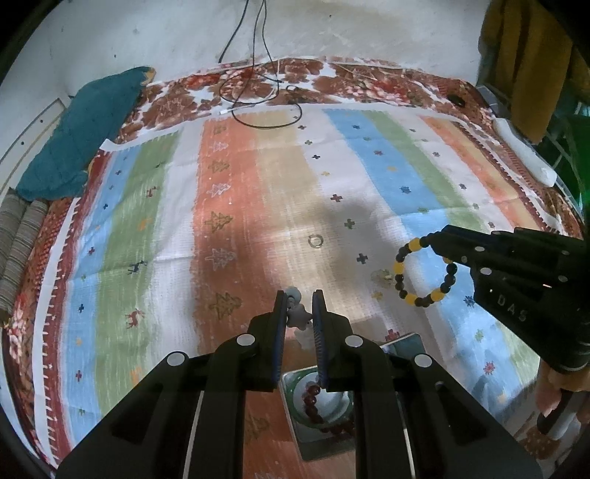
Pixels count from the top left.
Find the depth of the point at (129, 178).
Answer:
approx. 38.9 cm
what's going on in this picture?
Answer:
black grippers are over a bed covered with a colorful striped cloth, and one at the right has a black and yellow bead bracelet at its tip.
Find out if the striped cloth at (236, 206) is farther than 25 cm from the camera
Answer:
yes
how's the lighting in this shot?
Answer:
it's fairly soft and bright enough to see things clearly, with some shadow on the cloth.
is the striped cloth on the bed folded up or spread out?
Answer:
spread out flat
